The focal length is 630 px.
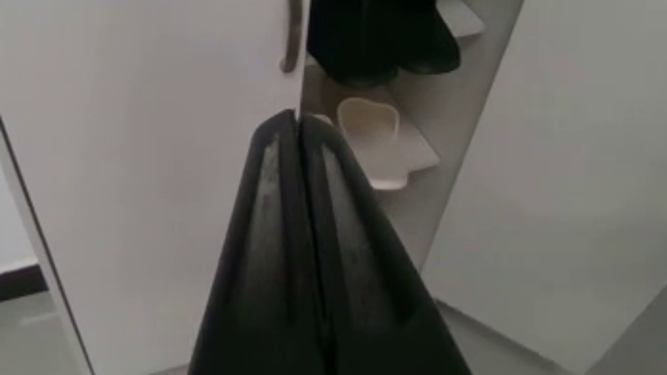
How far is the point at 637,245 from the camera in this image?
742 mm

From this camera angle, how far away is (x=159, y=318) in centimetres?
70.7

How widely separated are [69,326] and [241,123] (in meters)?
0.301

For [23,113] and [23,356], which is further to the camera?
[23,356]

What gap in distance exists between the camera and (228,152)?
549mm

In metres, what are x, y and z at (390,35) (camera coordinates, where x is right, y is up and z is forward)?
(0.054, 0.150, 0.631)

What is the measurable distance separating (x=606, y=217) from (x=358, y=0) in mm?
358

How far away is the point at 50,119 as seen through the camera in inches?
17.31

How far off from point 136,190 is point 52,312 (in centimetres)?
57.4

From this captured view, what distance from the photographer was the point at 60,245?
544 mm

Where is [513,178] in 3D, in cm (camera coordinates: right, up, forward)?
(19.9, 1.1, 74.5)

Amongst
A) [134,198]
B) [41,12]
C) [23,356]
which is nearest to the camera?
[41,12]

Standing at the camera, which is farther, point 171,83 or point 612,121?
point 612,121

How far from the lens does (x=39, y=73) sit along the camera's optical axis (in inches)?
16.10

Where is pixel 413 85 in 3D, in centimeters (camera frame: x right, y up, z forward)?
(10.3, 13.6, 85.6)

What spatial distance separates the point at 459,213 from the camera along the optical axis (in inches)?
31.99

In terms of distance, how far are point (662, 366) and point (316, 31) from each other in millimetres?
866

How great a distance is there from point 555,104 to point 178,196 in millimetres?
385

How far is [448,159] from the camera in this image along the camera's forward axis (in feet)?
2.694

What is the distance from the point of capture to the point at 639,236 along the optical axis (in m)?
0.733

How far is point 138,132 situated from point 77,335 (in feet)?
0.954

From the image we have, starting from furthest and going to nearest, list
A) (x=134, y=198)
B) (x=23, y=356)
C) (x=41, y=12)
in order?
(x=23, y=356) → (x=134, y=198) → (x=41, y=12)

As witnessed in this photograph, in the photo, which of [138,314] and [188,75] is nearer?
[188,75]
